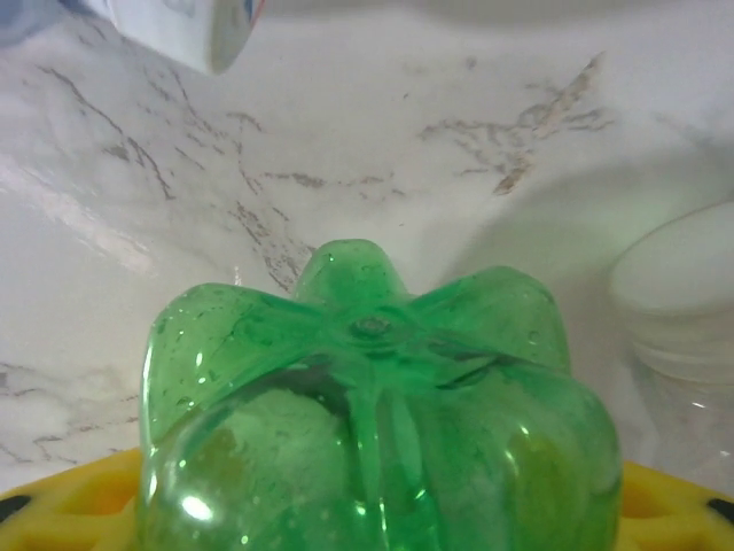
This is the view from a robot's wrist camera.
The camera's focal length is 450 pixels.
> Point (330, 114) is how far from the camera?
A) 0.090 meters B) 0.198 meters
A
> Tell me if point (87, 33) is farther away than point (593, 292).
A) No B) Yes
A
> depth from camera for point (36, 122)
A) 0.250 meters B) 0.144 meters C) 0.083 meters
C
